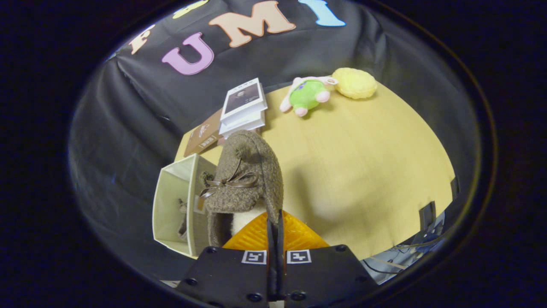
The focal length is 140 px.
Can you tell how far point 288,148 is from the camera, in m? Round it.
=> approx. 0.42 metres
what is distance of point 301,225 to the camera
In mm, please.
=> approx. 112 millimetres
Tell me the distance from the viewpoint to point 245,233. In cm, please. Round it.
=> approx. 10 centimetres
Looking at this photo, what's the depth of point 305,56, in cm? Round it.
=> approx. 52 centimetres
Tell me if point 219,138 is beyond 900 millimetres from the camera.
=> nope
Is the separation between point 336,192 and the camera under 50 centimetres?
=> yep
